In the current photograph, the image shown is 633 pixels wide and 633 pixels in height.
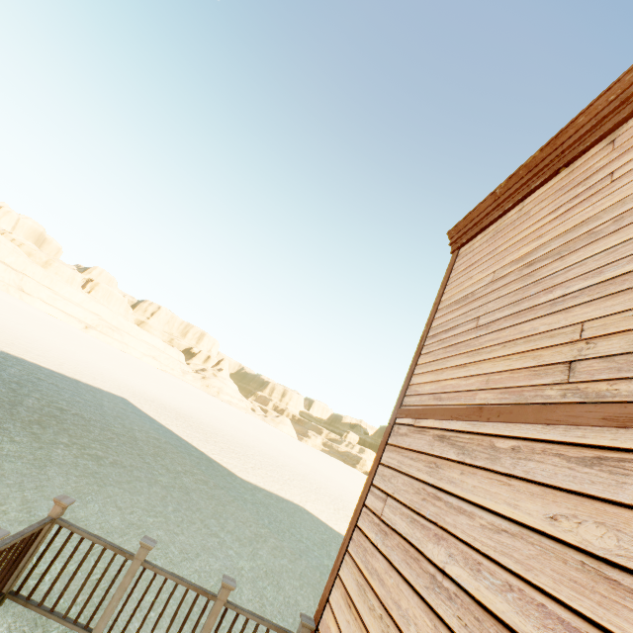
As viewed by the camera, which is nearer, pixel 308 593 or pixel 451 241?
pixel 451 241

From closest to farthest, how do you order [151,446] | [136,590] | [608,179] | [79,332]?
[608,179] < [136,590] < [151,446] < [79,332]

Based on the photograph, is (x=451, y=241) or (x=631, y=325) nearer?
(x=631, y=325)

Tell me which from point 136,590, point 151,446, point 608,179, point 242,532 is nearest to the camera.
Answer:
point 608,179

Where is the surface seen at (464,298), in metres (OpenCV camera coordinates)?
(2.03, -0.25, 4.35)

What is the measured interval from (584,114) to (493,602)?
4.63m

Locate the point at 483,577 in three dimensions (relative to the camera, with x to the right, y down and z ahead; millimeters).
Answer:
(1084, 1695, 2059)

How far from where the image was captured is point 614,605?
141 centimetres

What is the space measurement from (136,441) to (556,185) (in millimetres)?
13163

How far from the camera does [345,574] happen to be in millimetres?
3621

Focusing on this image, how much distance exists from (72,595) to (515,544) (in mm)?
4823

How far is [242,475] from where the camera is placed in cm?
1448

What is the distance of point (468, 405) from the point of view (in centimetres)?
309

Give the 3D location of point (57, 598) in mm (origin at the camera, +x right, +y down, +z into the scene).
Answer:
(-2641, 2884, 3232)

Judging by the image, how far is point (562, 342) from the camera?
2.42 metres

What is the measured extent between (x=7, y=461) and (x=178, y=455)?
6.95m

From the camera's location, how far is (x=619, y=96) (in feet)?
10.2

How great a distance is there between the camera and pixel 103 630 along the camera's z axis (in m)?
3.23

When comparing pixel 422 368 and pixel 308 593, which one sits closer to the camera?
pixel 422 368

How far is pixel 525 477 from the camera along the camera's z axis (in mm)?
2135

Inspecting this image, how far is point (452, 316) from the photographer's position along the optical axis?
4.39 m

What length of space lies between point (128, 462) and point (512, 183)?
10.8 m

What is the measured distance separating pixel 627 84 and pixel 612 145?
0.62m
